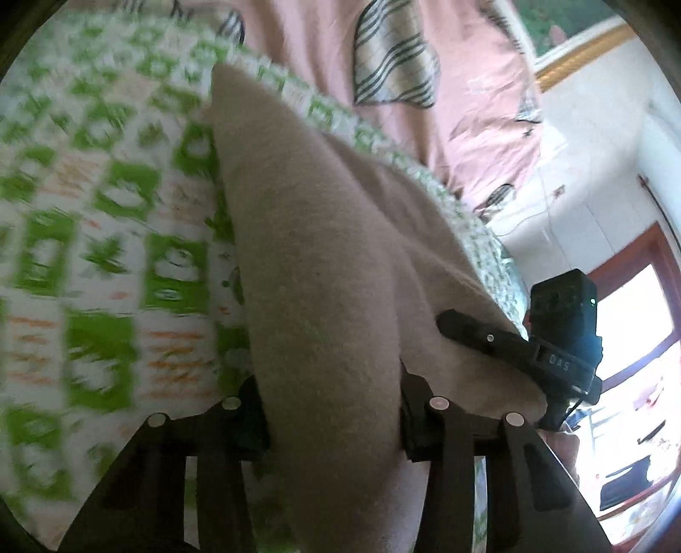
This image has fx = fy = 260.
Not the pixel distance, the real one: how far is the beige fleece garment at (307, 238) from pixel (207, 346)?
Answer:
6.7 cm
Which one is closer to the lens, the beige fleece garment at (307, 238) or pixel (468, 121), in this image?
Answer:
the beige fleece garment at (307, 238)
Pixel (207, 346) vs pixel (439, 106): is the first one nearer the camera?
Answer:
yep
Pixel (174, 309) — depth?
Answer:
10.1 cm
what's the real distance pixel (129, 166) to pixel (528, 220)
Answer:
163.6 cm
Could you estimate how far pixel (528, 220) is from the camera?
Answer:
115.8 cm
